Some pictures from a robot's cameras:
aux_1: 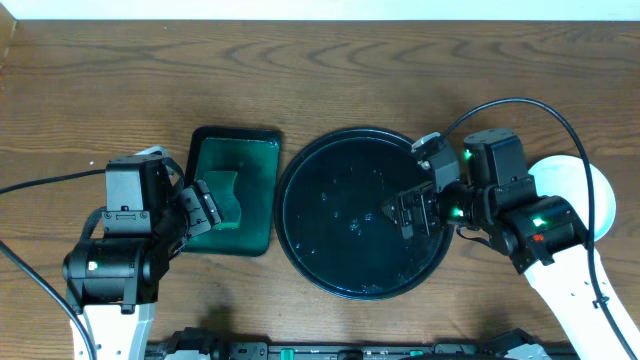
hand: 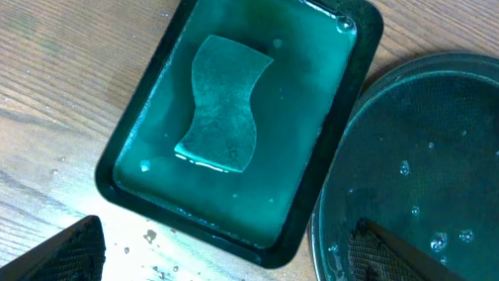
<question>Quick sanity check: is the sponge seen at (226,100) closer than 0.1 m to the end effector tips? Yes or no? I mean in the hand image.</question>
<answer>no</answer>
